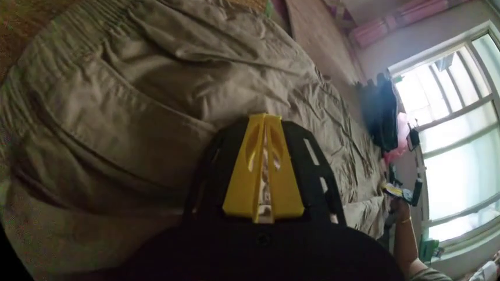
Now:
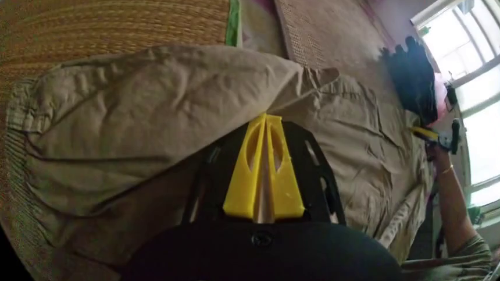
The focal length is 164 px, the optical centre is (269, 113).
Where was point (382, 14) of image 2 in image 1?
[362, 59]
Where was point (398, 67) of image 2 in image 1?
[368, 98]
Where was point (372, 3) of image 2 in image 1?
[356, 48]
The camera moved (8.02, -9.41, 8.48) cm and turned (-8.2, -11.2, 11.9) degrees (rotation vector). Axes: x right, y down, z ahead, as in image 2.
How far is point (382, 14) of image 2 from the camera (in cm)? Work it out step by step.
Same point in image 1: (362, 59)
Lens distortion: too large to triangulate
Depth ≈ 138.0 cm
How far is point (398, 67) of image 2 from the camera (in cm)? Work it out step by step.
Same point in image 1: (368, 98)
Lens distortion: too large to triangulate
Depth ≈ 59.2 cm
